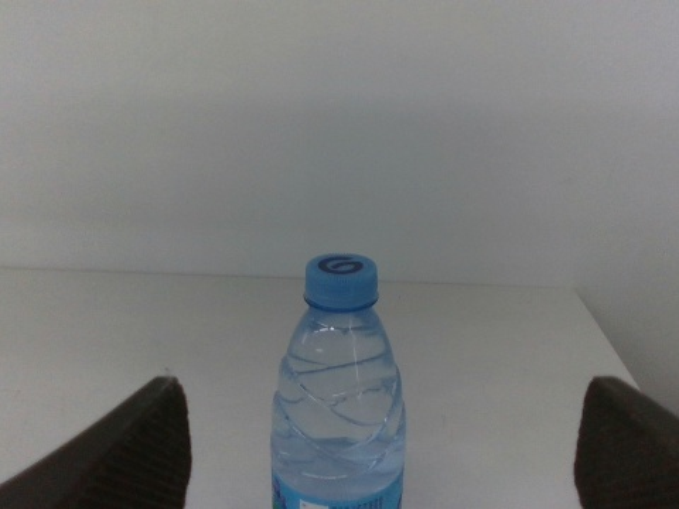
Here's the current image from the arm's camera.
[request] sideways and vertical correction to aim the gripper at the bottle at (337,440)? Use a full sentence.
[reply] For a straight-on approach to the bottle, shift the end effector 0.013 metres left and 0.097 metres down.
